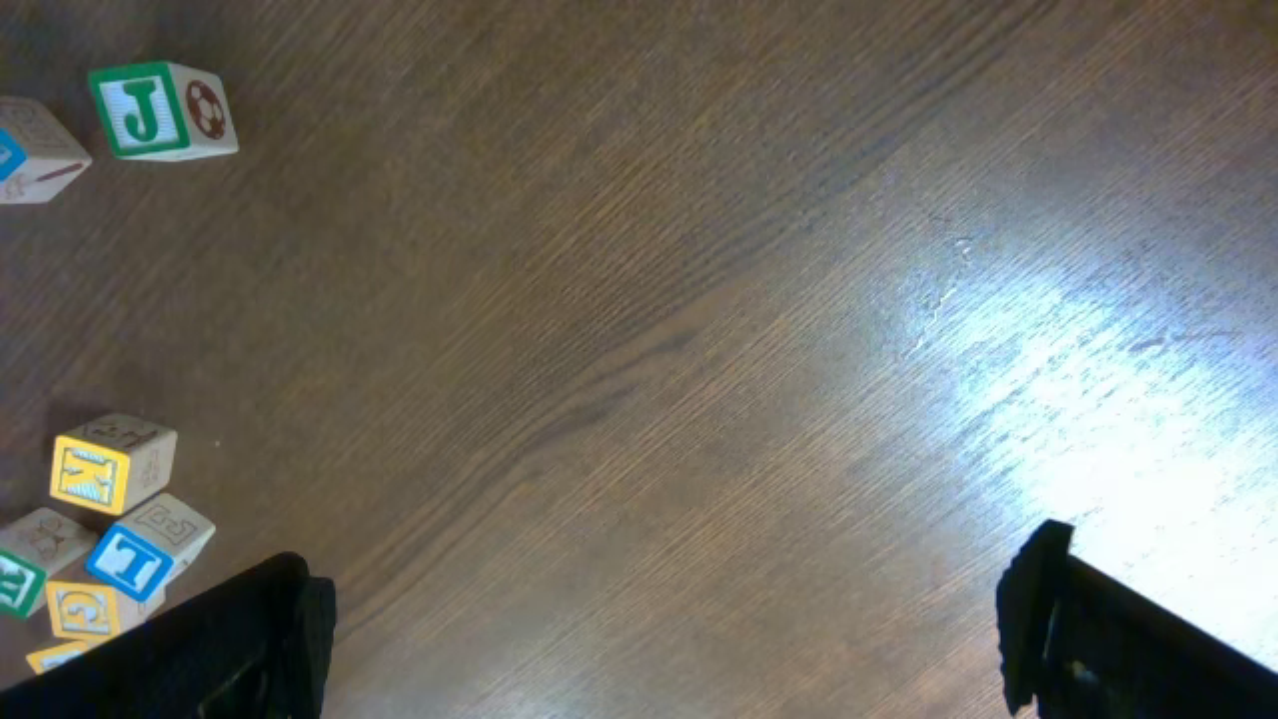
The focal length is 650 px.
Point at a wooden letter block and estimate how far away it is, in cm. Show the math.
Location: (46, 158)
Edges: (45, 108), (45, 200)
Size in pixels = 200 - 108 = 92 px
Real size ~ 3.6 cm
Depth = focal length * real size / size in pixels = 650 * 3.6 / 92 = 25.4 cm
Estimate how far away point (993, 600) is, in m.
0.325
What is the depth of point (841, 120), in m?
0.265
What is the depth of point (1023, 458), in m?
0.305
